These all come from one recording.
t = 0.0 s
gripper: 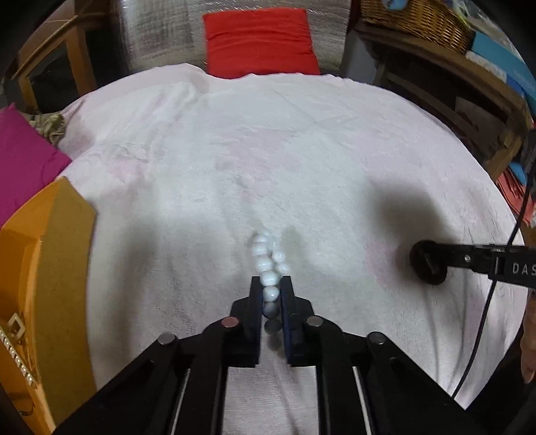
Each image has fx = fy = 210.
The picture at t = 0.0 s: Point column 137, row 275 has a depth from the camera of 14.0 cm.
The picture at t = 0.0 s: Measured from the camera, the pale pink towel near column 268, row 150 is 21.4 cm away.
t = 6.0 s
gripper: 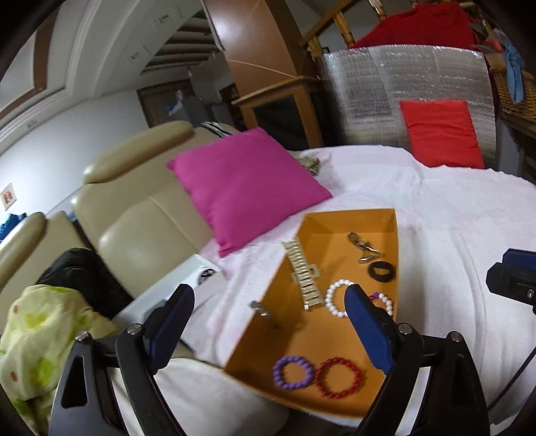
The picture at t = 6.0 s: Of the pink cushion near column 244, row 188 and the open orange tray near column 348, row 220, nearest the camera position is the open orange tray.
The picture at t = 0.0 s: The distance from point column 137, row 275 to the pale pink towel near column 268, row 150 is 17.9 cm.
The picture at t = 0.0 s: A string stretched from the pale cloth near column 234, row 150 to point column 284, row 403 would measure 23.5 cm.
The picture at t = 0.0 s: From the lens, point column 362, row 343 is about 6.6 cm away.
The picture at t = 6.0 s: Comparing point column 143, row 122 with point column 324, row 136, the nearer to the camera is point column 324, row 136.
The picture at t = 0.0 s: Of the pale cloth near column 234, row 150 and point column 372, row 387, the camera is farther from the pale cloth near column 234, row 150.
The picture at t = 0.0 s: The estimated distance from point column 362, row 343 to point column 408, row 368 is 2.4 cm.
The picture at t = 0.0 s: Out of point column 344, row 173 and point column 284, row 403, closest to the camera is point column 284, row 403.
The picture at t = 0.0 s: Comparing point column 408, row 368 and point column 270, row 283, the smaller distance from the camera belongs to point column 408, row 368.
